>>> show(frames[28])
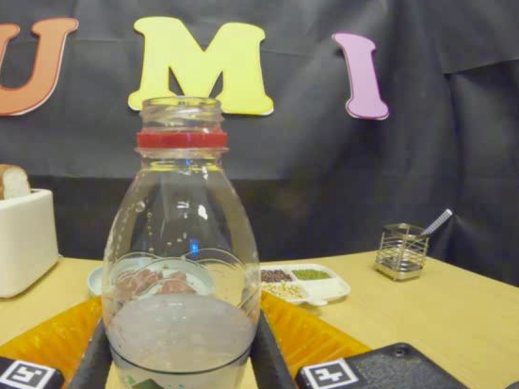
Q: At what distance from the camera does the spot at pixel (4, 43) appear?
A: about 0.48 m
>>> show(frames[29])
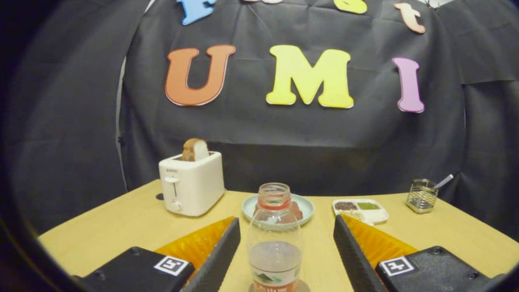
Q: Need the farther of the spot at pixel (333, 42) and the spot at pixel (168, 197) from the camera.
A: the spot at pixel (333, 42)
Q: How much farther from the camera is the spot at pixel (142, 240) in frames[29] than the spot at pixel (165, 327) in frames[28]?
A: 0.24 m
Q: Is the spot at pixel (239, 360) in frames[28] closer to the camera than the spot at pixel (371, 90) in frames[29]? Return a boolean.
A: true
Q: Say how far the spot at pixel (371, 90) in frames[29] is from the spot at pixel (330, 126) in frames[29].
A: about 0.26 m
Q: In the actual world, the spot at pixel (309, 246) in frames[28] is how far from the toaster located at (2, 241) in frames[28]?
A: about 0.67 m
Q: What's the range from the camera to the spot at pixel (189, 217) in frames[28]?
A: about 0.09 m
